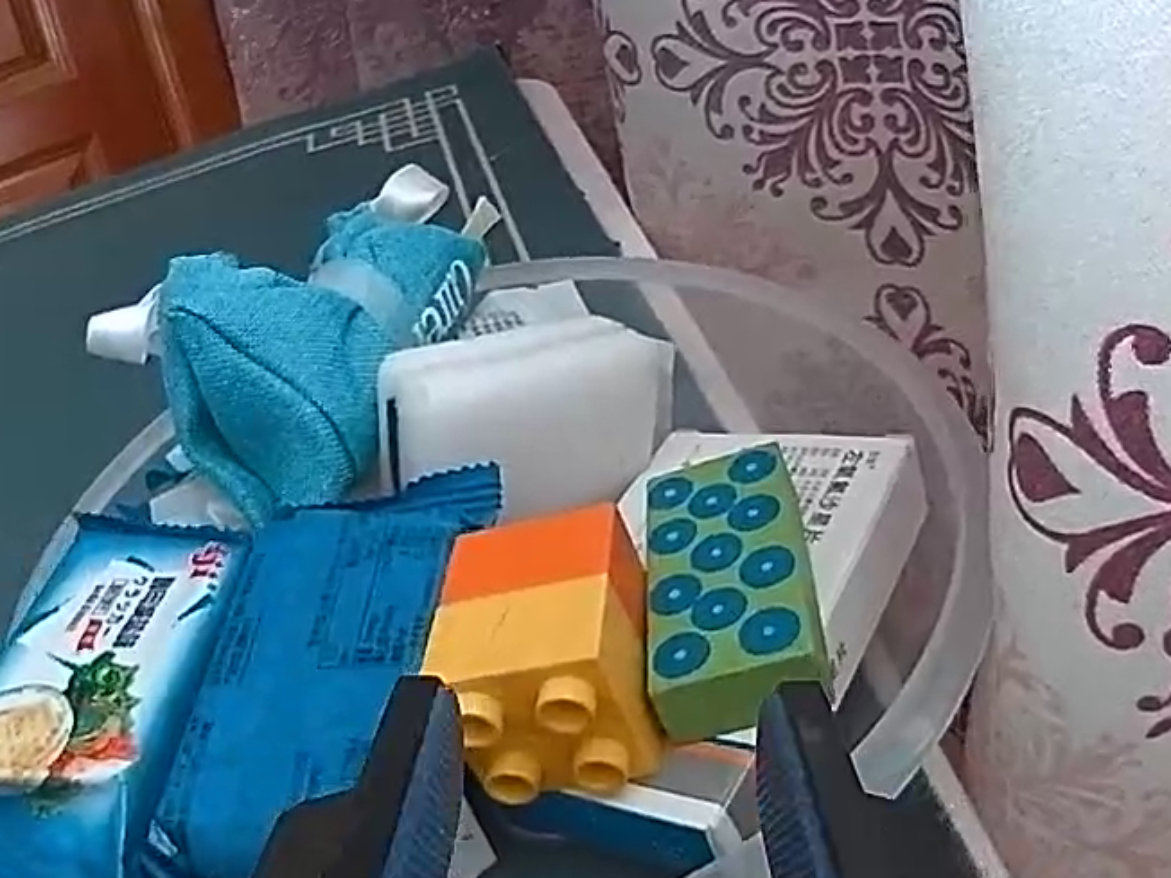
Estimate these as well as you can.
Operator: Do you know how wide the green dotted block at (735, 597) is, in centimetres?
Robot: 2.9 centimetres
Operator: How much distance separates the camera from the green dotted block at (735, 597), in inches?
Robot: 7.2 inches
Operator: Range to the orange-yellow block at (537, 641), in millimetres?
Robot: 173 millimetres
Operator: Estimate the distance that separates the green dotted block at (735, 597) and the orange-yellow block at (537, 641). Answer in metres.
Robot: 0.034 metres
